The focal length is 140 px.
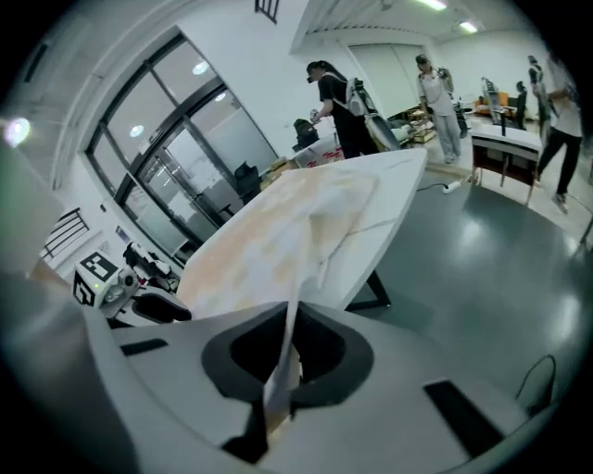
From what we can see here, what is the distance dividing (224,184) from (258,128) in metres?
1.227

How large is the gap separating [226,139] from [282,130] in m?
1.035

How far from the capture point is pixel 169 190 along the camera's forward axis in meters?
2.166

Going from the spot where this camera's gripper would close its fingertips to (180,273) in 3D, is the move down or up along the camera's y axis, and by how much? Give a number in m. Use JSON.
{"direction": "down", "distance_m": 0.917}

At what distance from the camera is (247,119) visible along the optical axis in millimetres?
2026

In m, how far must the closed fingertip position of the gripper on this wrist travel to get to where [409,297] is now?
0.844

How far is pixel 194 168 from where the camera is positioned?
85.82 inches

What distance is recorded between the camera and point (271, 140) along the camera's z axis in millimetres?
2065

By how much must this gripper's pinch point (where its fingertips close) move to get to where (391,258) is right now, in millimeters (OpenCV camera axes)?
(652, 121, 727)

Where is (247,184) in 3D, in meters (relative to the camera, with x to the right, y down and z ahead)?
(-0.710, -0.714, 1.935)

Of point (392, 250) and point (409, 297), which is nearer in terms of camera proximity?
point (409, 297)

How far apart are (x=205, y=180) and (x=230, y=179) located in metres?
0.503

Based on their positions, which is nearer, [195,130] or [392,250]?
[392,250]

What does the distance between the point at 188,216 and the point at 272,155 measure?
7.030 ft

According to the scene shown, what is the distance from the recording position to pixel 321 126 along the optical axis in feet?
6.642

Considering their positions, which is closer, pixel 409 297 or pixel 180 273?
pixel 409 297

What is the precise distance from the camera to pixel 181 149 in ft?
6.363

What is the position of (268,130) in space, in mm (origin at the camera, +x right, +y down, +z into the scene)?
(-460, -1685, 1981)

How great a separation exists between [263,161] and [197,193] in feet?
4.781

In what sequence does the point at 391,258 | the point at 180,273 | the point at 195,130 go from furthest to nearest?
the point at 180,273 > the point at 195,130 > the point at 391,258

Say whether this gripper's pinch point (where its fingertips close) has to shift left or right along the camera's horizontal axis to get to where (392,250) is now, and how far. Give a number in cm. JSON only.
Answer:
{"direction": "right", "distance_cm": 68.7}

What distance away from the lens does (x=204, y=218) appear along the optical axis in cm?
263.0

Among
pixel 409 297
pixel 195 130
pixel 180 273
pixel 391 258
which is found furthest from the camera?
pixel 180 273

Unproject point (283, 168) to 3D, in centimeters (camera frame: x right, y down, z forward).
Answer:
(-20.2, -98.7, 203.0)

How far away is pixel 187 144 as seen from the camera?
6.366 feet

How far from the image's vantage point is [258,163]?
8.056 ft

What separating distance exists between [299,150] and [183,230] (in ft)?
9.263
